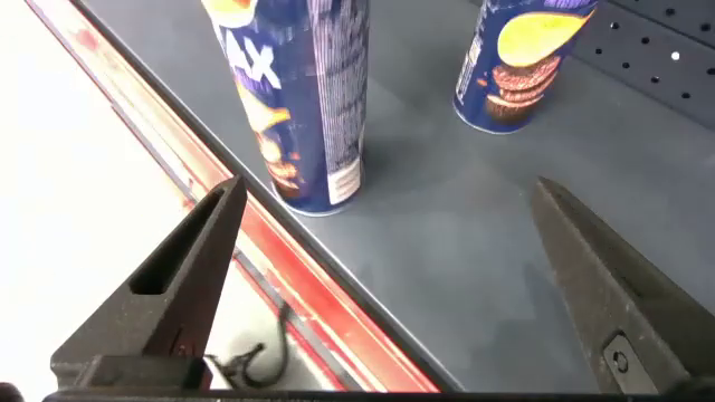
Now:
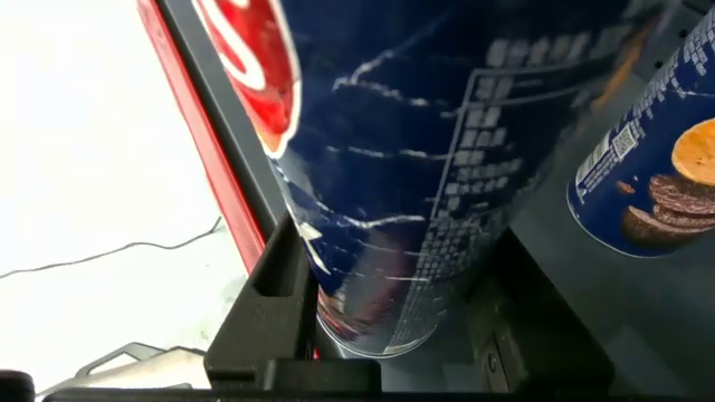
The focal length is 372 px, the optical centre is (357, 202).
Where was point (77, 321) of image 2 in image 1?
[28, 364]
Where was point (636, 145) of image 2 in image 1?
[480, 51]
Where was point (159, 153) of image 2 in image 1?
[78, 175]
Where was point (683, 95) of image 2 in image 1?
[493, 11]
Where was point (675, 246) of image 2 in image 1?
[523, 119]
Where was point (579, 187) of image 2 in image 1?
[458, 93]
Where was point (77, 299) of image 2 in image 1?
[22, 343]
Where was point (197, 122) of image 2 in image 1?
[148, 104]
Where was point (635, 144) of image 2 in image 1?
[479, 50]
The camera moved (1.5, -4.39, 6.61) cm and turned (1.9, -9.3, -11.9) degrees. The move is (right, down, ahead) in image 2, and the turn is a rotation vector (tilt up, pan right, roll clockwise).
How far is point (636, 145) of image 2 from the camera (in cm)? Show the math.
Same point in image 1: (480, 51)
Lens distortion: small
Without the rotation = (480, 51) rotated by (-1.9, 9.3, 11.9) degrees = (579, 91)
Disparity in x = 579 − 636 = -57 px
Pixels from centre = 579 − 357 = 222 px
Depth = (focal length × move right − pixels from centre × move ahead) / disparity = (372 × 1.5 − 222 × 6.61) / (-57) = (558 − 1467.42) / (-57) = -909.42 / (-57) = 16.0 cm
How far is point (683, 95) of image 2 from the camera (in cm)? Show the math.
Same point in image 1: (493, 11)
Lens distortion: small
Without the rotation = (493, 11) rotated by (-1.9, 9.3, 11.9) degrees = (602, 51)
Disparity in x = 602 − 683 = -81 px
Pixels from centre = 602 − 357 = 245 px
Depth = (focal length × move right − pixels from centre × move ahead) / disparity = (372 × 1.5 − 245 × 6.61) / (-81) = (558 − 1619.45) / (-81) = -1061.45 / (-81) = 13.1 cm
